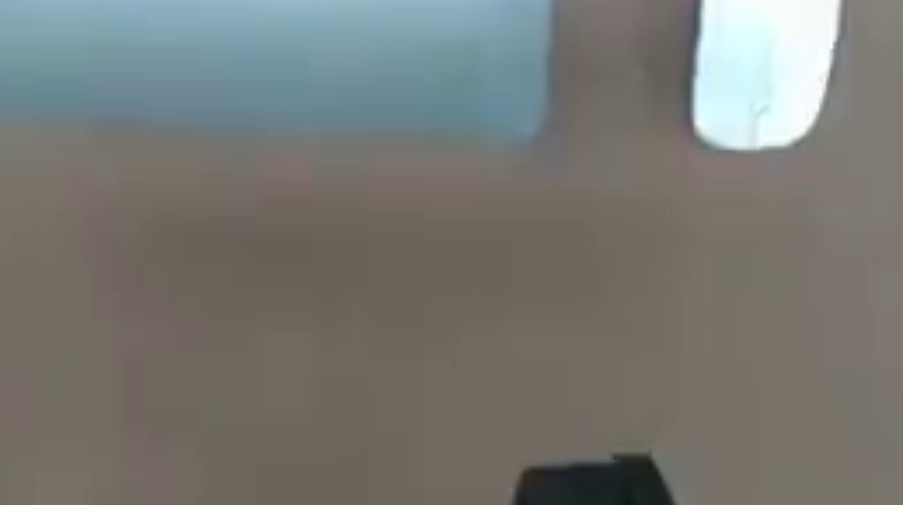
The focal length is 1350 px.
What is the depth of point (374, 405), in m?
0.633
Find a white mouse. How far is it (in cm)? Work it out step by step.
Location: (768, 43)
Edge pixels: (701, 17), (837, 30)
Apparent span = sqrt((837 - 701)**2 + (30 - 17)**2) = 137 px
Physical span ~ 6.0 cm
Depth = focal length * physical span / apparent span = 1350 * 6.0 / 137 = 59.1 cm
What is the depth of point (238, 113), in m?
0.600
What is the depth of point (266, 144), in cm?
60.7
